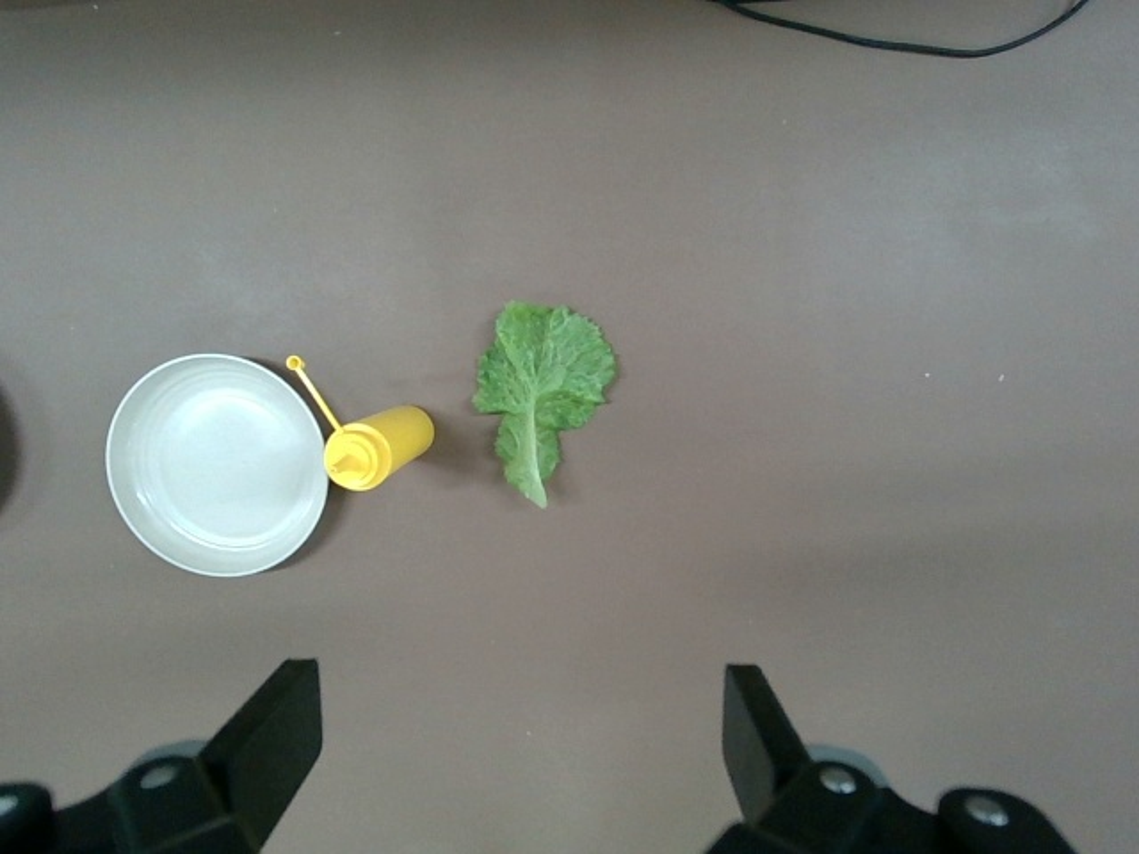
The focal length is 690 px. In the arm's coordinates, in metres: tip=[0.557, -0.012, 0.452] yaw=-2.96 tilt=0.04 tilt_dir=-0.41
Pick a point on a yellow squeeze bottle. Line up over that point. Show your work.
Yellow squeeze bottle: pixel (365, 449)
Where the gripper would land: (575, 450)
Offset right in the picture ≈ -0.137 m
Offset up in the picture ≈ 0.021 m
Picture right, in the arm's axes = (cos(yaw), sin(yaw)) = (cos(-2.96), sin(-2.96)) = (-0.984, -0.181)
Picture up, in the arm's axes = (-sin(yaw), cos(yaw)) = (0.181, -0.984)
Move = offset right · picture right + offset up · picture up = -0.137 · (-0.984, -0.181) + 0.021 · (0.181, -0.984) = (0.139, 0.004) m
Target = tip + move = (0.557, -0.012) + (0.139, 0.004) = (0.696, -0.008) m
Distance to move = √(0.139² + 0.004²) = 0.139 m
Already lined up (within 0.02 m)? 0.139 ≥ 0.02, so no
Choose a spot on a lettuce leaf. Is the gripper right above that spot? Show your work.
Lettuce leaf: pixel (547, 369)
Where the gripper would land: (575, 450)
Offset right in the picture ≈ -0.023 m
Offset up in the picture ≈ 0.073 m
Picture right, in the arm's axes = (cos(yaw), sin(yaw)) = (cos(-2.96), sin(-2.96)) = (-0.984, -0.181)
Picture up, in the arm's axes = (-sin(yaw), cos(yaw)) = (0.181, -0.984)
Move = offset right · picture right + offset up · picture up = -0.023 · (-0.984, -0.181) + 0.073 · (0.181, -0.984) = (0.036, -0.068) m
Target = tip + move = (0.557, -0.012) + (0.036, -0.068) = (0.593, -0.080) m
Distance to move = √(0.036² + (-0.068)²) = 0.077 m
Lined up (within 0.02 m)? 0.077 ≥ 0.02, so no
